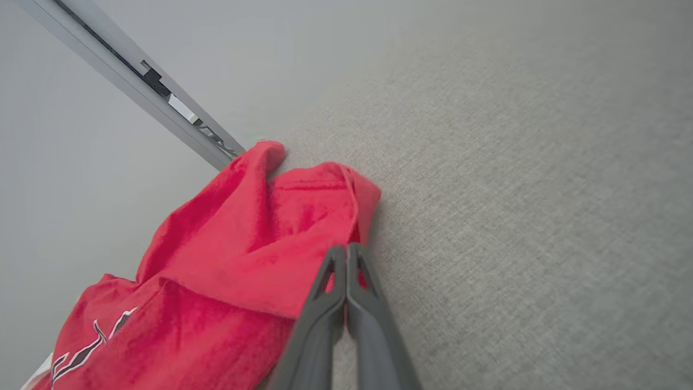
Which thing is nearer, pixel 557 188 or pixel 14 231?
pixel 557 188

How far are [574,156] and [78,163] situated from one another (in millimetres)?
691

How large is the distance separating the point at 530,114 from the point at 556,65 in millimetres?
38

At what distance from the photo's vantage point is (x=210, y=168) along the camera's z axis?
607 millimetres

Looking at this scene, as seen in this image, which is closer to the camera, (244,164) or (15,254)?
(244,164)

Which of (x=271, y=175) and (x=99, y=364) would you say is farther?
(x=271, y=175)

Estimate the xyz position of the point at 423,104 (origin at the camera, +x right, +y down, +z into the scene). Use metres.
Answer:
(0.050, -0.058, 0.201)

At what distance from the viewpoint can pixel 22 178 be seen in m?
0.489

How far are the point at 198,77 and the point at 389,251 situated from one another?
542 millimetres

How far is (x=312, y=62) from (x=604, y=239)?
581 millimetres

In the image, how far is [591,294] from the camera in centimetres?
8.7

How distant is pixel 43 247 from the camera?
0.541m

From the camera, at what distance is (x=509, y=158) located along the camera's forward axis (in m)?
0.135

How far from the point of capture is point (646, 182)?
10.0cm

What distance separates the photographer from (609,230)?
0.314 ft

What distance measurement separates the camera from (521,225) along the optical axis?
0.368ft

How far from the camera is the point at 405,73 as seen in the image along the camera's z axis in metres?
0.248

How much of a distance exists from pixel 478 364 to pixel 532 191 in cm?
7.0

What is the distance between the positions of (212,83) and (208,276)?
505 millimetres

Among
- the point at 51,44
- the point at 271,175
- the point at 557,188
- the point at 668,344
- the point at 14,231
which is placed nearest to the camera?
the point at 668,344

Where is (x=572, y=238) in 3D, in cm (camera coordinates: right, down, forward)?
(7.7, 1.5, 10.0)

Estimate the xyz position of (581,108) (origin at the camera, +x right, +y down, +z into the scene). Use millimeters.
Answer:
(103, -38, 134)

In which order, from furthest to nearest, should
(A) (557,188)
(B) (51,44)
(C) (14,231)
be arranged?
(C) (14,231), (B) (51,44), (A) (557,188)
